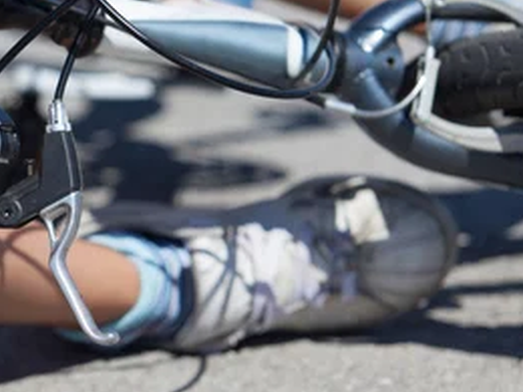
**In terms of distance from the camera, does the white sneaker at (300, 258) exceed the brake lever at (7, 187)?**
yes

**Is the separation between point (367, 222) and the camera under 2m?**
yes

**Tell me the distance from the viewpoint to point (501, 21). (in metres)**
about 1.448m

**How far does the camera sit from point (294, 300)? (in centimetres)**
about 154.5cm

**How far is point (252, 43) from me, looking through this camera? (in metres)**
about 1.460m

